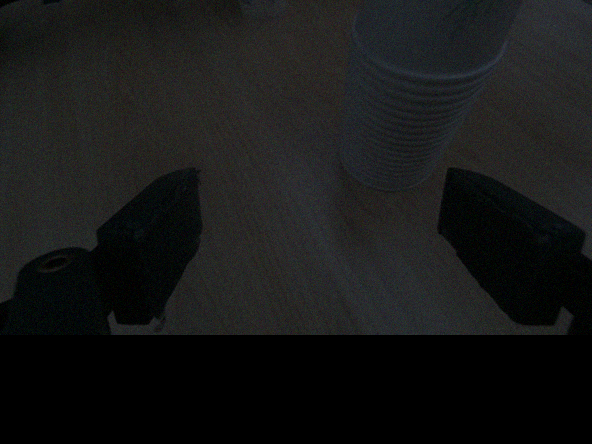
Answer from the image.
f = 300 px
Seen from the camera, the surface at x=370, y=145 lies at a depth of 18 centimeters.
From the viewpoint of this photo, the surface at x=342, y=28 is 32 centimeters away.
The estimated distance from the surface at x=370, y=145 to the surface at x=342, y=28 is 19 centimeters.
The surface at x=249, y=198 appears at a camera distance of 22 centimeters.
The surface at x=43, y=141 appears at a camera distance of 26 centimeters.
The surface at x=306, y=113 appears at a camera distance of 26 centimeters.
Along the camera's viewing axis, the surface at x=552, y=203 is 20 centimeters out.
